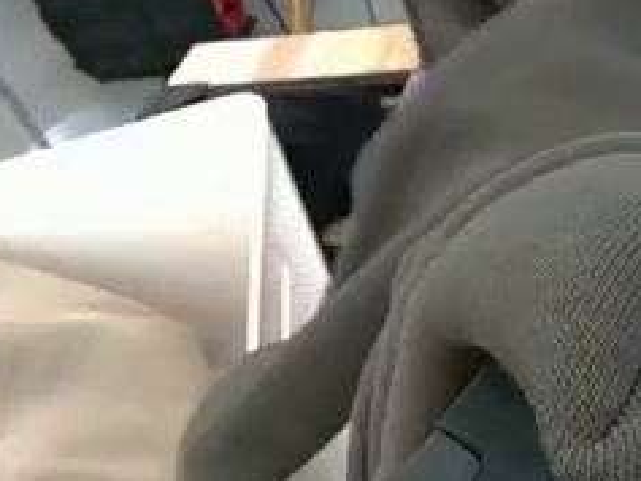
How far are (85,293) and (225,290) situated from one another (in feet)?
0.326

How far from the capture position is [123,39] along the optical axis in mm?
2807

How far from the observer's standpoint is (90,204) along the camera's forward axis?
59.5 cm

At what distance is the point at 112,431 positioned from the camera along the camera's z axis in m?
0.479

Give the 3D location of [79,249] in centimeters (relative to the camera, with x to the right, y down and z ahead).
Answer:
(-15.3, 0.5, 61.5)

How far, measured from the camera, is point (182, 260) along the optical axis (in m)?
0.617

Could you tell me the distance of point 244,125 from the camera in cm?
55.4

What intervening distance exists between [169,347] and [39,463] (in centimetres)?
10.5

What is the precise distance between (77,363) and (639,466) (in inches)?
18.29

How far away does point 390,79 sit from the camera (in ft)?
2.916

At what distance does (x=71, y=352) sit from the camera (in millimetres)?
507

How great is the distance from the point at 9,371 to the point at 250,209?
0.174m

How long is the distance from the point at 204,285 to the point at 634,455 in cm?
56.9

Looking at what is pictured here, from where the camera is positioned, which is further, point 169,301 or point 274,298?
point 169,301

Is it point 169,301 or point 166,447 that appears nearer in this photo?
point 166,447

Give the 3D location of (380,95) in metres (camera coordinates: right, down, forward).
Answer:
(0.061, -0.145, 0.879)

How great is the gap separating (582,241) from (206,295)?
55.4 cm

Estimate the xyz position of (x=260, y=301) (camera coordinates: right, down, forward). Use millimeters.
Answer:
(-26, 28, 421)

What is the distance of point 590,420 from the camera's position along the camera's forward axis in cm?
7.3

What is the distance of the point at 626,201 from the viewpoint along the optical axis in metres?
0.093
